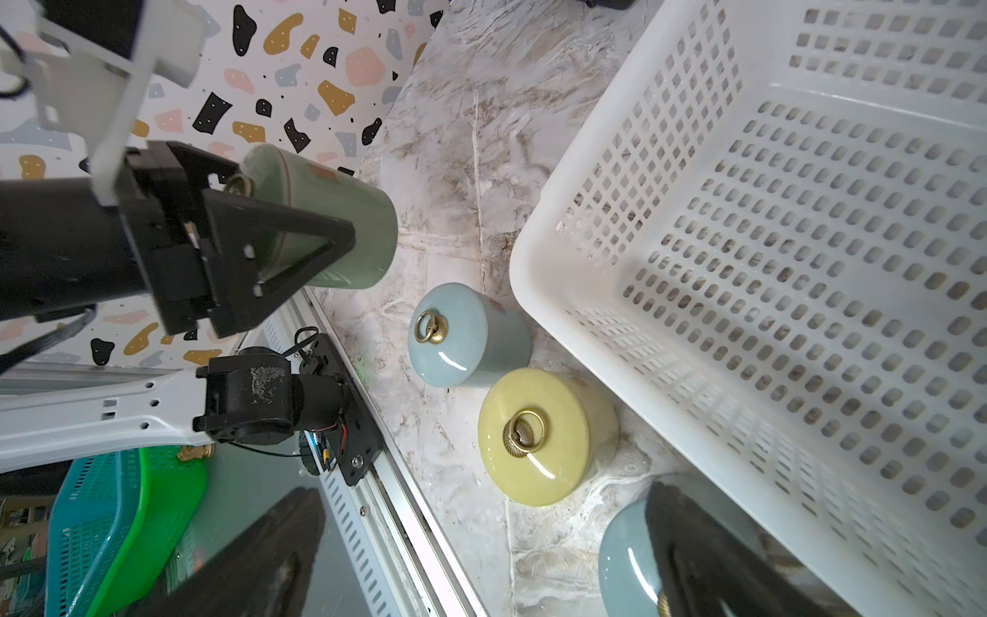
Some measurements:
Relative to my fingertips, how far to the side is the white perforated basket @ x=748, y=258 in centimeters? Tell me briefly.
About 18.3 cm to the right, I think.
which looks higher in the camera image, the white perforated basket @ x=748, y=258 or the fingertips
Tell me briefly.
In the camera image, the white perforated basket @ x=748, y=258 appears higher than the fingertips.
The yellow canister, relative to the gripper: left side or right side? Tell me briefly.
My answer: right.
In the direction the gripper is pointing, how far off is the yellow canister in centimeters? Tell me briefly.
About 9.1 cm along the axis.
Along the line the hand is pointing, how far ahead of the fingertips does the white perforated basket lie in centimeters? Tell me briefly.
Around 17.0 cm forward.
